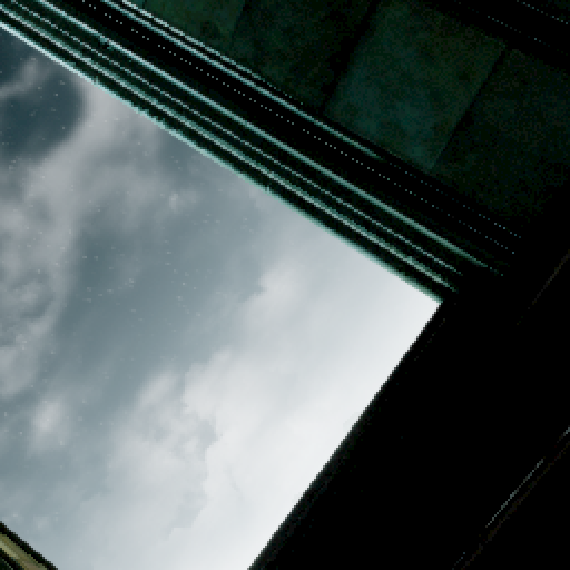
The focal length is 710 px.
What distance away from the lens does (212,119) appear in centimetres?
302

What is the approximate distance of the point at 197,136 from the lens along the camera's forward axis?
313cm

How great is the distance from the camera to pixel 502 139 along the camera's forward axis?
7.26 feet

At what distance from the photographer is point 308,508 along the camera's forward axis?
2852 millimetres

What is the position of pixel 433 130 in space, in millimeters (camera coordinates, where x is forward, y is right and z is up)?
(2283, 427, 450)

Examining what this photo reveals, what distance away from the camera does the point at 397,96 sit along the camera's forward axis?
2.31 m

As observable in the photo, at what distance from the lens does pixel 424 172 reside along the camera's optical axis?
236cm

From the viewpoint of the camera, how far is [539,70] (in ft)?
7.02

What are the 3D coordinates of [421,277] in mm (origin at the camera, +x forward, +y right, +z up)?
(2846, 506, 16)

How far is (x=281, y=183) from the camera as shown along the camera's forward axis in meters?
3.01

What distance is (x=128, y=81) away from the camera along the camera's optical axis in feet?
10.4

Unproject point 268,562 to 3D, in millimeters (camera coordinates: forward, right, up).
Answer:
(2853, -71, -1146)
